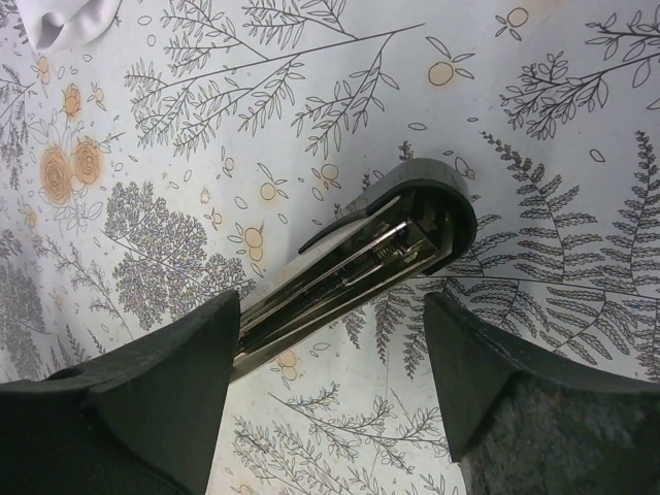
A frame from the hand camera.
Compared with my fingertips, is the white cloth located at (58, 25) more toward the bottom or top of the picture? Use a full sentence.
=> The white cloth located at (58, 25) is nearer the top of the picture than the fingertips.
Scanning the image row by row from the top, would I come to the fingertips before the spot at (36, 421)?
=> Yes.
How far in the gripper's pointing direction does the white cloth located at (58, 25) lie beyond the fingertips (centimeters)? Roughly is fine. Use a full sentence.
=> The remaining forward travel before the fingers are even with the white cloth located at (58, 25) is 14 cm.
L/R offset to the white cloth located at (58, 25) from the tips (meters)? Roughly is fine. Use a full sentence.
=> Measured left/right from the fingertips, the white cloth located at (58, 25) sits 0.14 m left.
